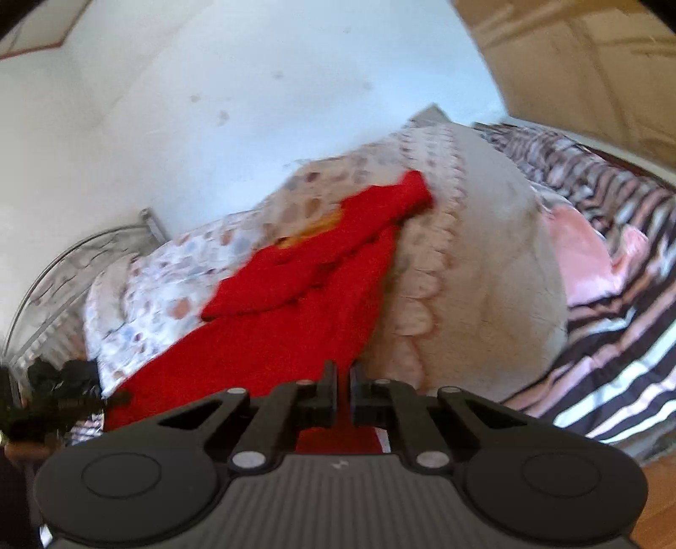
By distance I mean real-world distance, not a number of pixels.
Input: The spot at pixel (500, 45) from the spot at pixel (550, 86), distance?
Output: about 35 centimetres
Input: What's the z-distance of the spot at pixel (203, 218) from the camera?
Output: about 195 centimetres
Input: From where this photo was taken, how far away is the spot at pixel (186, 54)?
Output: about 131 centimetres
Input: How far is the spot at pixel (363, 34) from me, looking through this camera?
Output: about 118 centimetres
Input: Which one is closer to the lens, the spot at pixel (500, 45) or the spot at pixel (442, 34), in this image?
Output: the spot at pixel (500, 45)
Input: Can you tell how far the spot at pixel (609, 316) is from the camera?
Output: about 20 centimetres
Input: how far the spot at pixel (186, 54) from the spot at pixel (442, 34)
Output: about 146 centimetres
